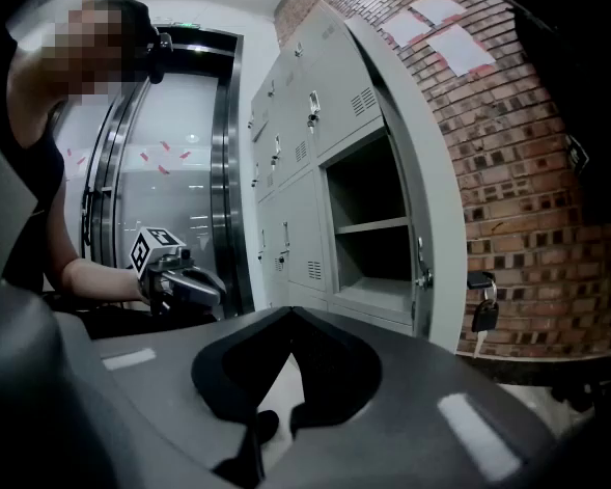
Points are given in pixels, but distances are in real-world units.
Straight-line distance, the spot at pixel (276, 229) to the spot at pixel (222, 137): 35.3 inches.
When the spot at pixel (294, 199) and the spot at pixel (255, 110) are compared by distance to the camera, the closer is the spot at pixel (294, 199).
The spot at pixel (269, 151) sits 29.6 inches from the camera.
From the spot at pixel (269, 151) to the spot at pixel (294, 199) it is 15.3 inches.
Seen from the camera, the spot at pixel (222, 137) lies at a depth of 36.9 inches.
